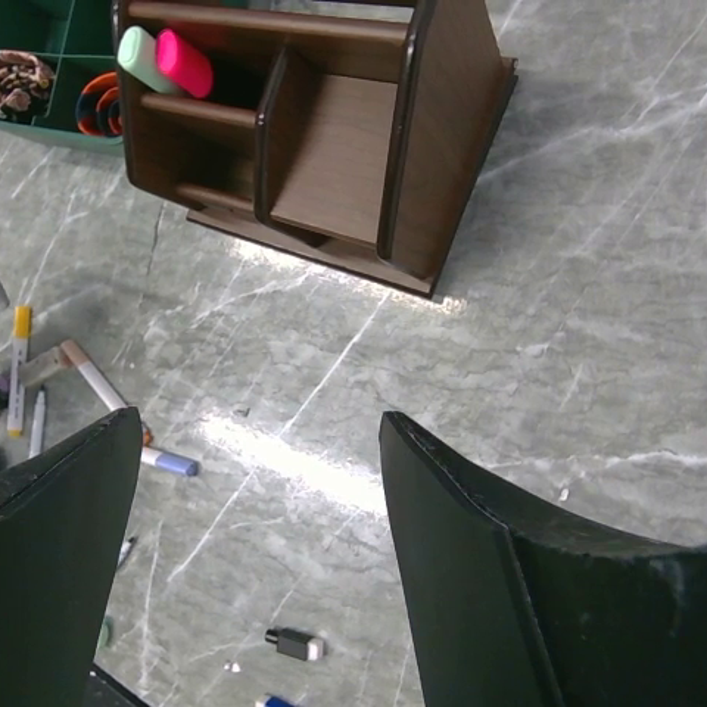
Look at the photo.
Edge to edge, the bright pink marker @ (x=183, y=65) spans twenty-one millimetres.
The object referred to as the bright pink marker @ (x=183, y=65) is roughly thirty-eight millimetres long.
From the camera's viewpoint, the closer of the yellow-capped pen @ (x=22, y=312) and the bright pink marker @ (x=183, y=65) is the bright pink marker.
